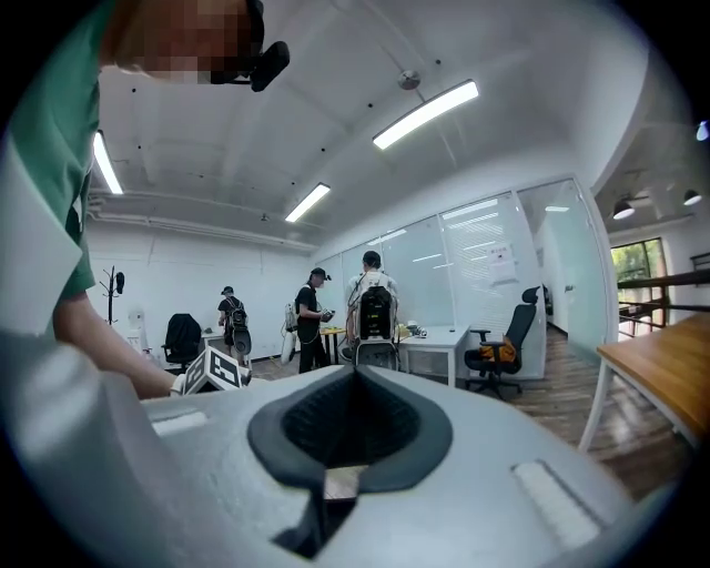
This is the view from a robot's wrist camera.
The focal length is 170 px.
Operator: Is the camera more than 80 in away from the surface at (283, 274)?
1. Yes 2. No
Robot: 1
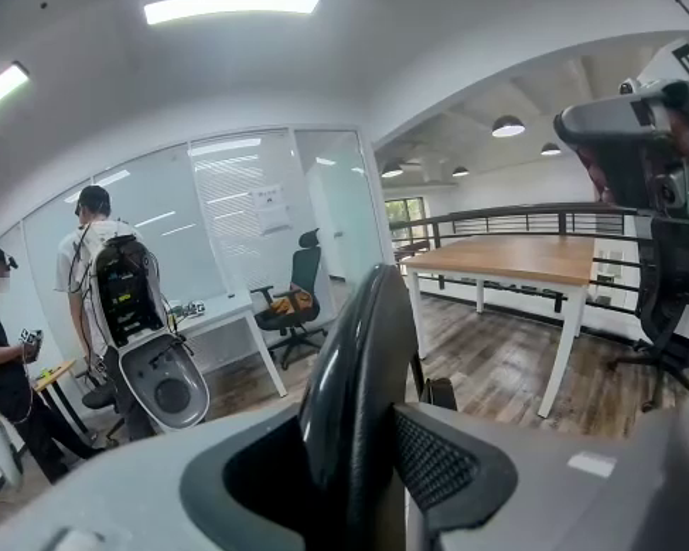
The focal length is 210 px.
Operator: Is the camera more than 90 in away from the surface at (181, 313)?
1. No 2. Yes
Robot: 1
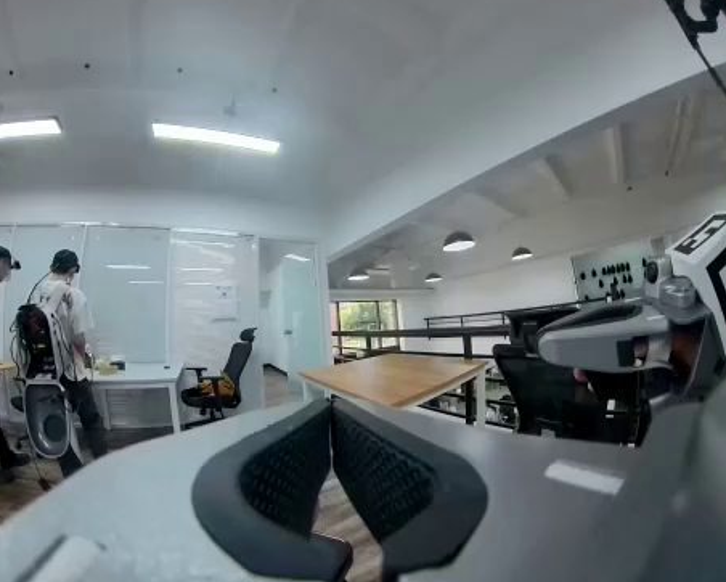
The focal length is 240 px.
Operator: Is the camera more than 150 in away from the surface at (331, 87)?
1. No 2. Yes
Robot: 1
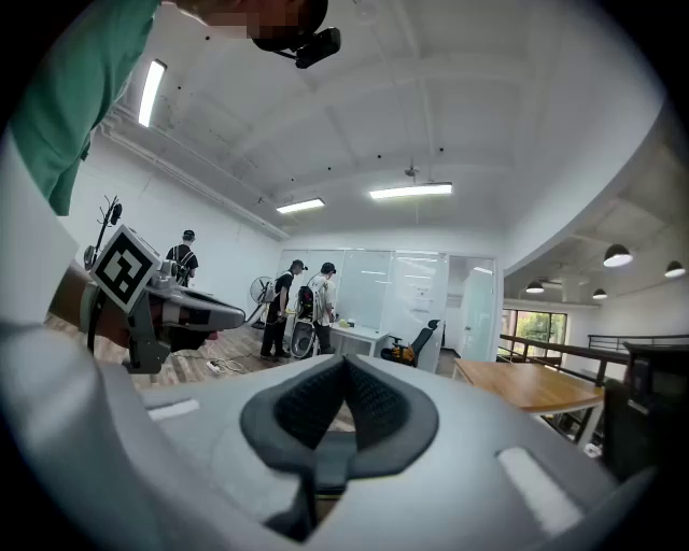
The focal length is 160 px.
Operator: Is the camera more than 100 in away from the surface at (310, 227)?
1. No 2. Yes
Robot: 2
